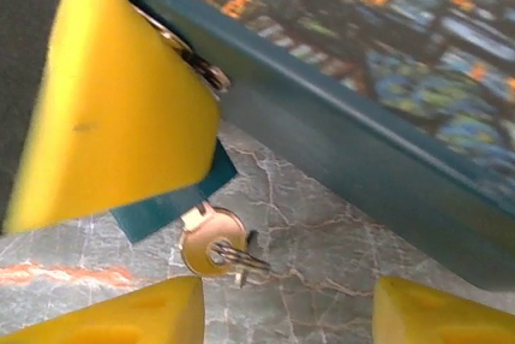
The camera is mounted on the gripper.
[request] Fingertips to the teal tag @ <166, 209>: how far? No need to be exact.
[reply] approx 3 cm
